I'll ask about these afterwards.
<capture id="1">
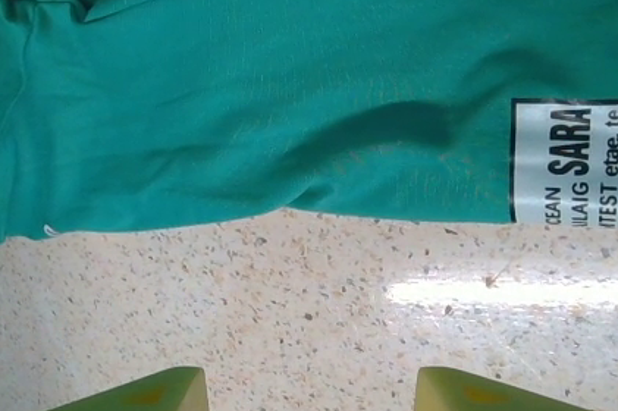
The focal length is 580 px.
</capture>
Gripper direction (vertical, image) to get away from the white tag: down.
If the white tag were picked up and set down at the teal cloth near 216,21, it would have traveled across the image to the left.
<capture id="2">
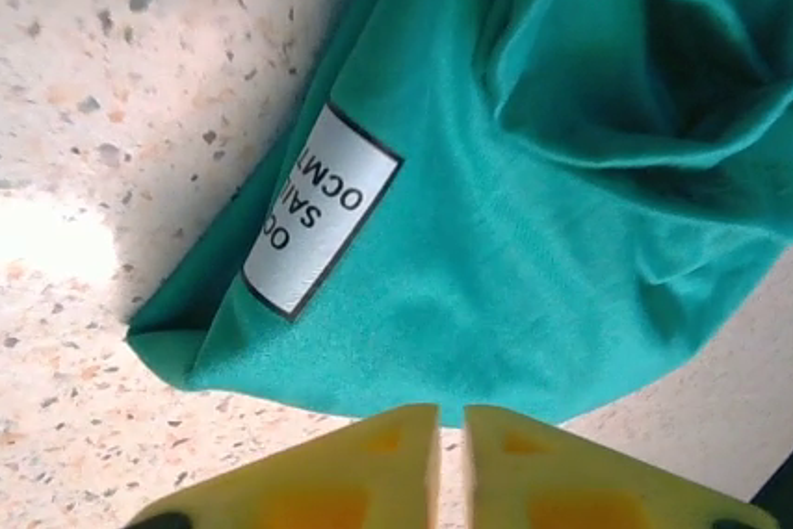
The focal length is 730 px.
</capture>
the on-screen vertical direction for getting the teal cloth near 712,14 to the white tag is down
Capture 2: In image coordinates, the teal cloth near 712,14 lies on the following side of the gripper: right.
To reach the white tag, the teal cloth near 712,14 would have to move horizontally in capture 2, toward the left.
